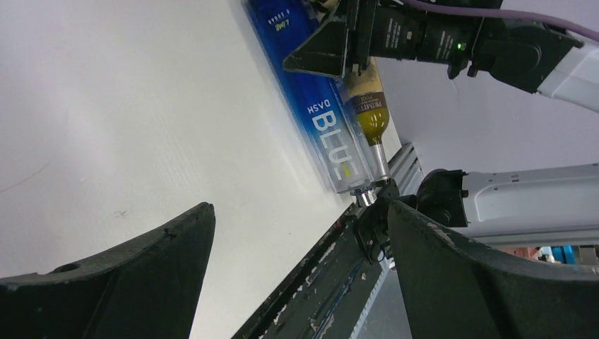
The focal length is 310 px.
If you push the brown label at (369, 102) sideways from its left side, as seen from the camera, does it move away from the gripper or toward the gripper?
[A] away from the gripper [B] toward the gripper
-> A
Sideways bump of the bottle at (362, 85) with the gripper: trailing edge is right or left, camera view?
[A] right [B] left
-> B
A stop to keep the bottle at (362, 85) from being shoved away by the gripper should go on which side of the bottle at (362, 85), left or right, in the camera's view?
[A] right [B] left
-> A
